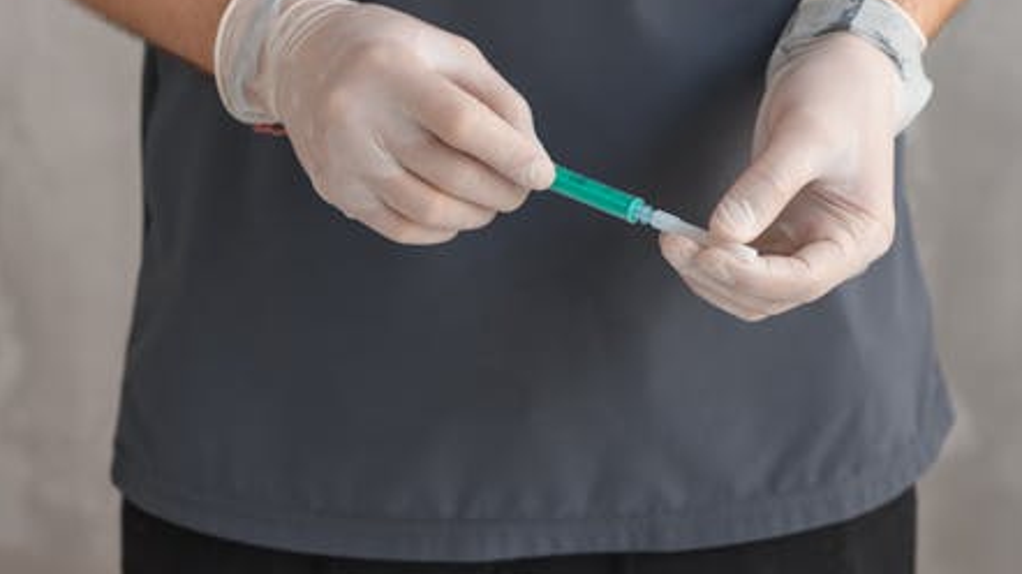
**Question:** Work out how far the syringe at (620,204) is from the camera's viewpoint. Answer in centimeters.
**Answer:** 139.6 centimeters

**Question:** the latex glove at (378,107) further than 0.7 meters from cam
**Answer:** yes

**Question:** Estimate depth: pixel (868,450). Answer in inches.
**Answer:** 64.3 inches

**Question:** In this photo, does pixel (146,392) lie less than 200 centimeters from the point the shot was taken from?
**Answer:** yes

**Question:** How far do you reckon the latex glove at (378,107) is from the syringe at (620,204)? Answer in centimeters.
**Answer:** 12.0 centimeters

